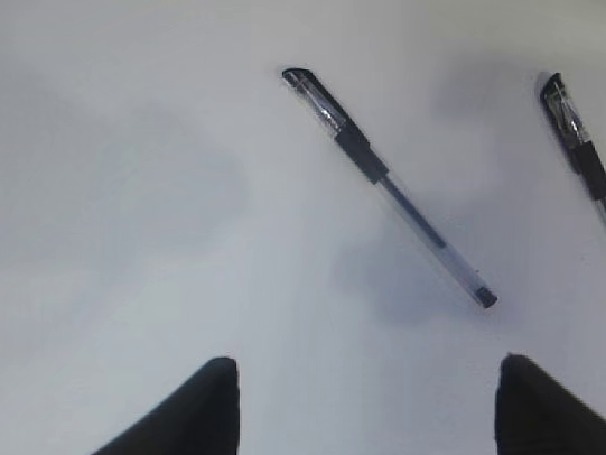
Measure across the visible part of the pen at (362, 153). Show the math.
Actual size ~ 15.0 cm
Opposite edges: (292, 68), (489, 306)
Size in pixels = sqrt((489 - 292)**2 + (306 - 68)**2) = 309 px
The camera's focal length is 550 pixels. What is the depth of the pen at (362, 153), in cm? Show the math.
Depth = focal length * actual size / size in pixels = 550 * 15.0 / 309 = 26.7 cm
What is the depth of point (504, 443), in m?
0.11
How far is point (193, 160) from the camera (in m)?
0.26
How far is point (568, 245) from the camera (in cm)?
28.6
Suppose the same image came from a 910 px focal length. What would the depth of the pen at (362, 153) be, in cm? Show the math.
Depth = focal length * actual size / size in pixels = 910 * 15.0 / 309 = 44.2 cm
